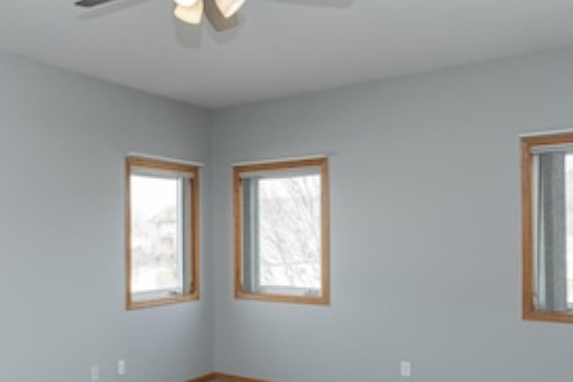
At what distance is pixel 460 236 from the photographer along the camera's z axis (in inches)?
185

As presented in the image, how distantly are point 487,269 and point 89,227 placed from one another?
2.96 m

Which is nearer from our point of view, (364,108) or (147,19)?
(147,19)

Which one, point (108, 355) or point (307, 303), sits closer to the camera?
point (108, 355)

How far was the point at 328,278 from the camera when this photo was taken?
520cm

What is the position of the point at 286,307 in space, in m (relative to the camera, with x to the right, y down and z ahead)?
(-0.02, 1.05, 5.37)

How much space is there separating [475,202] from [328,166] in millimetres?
1213

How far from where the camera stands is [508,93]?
15.1 feet

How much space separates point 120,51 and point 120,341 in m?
2.24

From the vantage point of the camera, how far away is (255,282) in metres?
5.68

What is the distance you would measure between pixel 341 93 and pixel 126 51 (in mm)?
1994

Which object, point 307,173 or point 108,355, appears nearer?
point 108,355

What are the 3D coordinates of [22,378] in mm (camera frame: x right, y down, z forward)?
(-1794, 1275, 3767)

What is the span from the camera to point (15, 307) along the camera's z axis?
12.4 feet

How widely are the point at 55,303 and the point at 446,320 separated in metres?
2.91

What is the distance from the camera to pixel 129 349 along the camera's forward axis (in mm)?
4679

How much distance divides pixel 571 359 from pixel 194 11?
349 centimetres

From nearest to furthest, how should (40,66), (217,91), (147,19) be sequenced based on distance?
(147,19), (40,66), (217,91)

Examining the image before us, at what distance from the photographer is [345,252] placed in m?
5.15

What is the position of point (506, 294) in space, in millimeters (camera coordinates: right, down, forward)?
(1524, 756, 4522)

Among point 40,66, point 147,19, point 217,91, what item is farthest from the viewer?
point 217,91

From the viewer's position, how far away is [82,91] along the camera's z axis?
14.6 ft

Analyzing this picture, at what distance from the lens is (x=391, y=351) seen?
4893 mm
